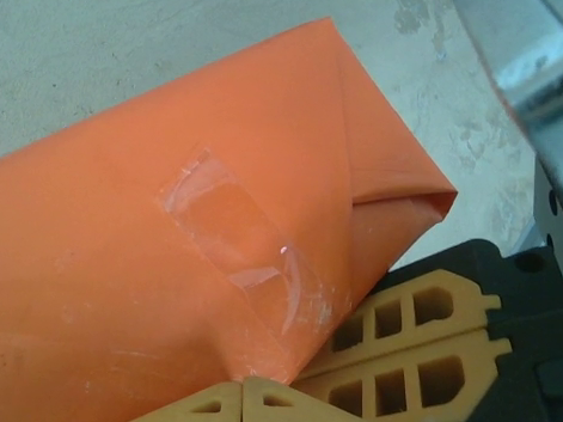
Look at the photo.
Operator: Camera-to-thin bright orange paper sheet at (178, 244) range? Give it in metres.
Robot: 0.088
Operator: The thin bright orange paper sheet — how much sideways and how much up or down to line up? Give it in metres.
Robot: left: 0.012; up: 0.031
